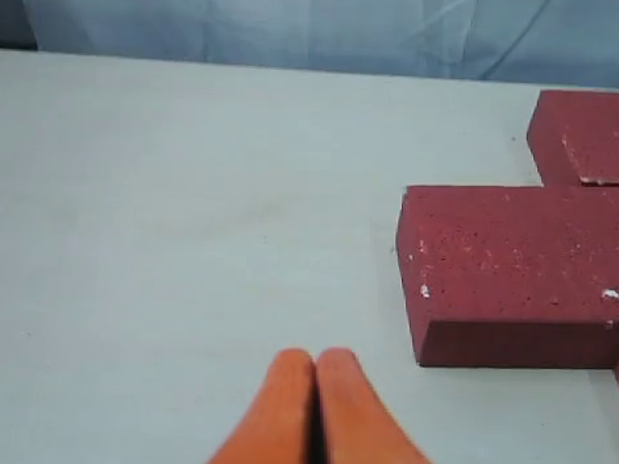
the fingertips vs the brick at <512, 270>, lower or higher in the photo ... lower
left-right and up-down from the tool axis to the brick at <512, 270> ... right 13 centimeters / down 10 centimeters
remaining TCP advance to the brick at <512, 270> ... 27 centimeters
